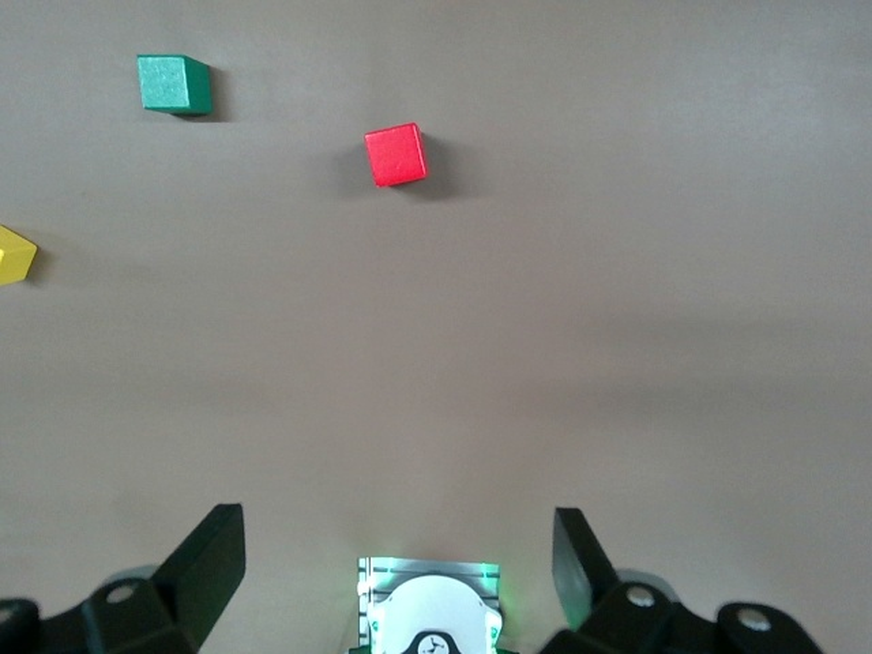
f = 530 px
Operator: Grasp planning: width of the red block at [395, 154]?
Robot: About 5.5 cm across.
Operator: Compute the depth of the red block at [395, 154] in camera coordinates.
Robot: 51.0 cm.
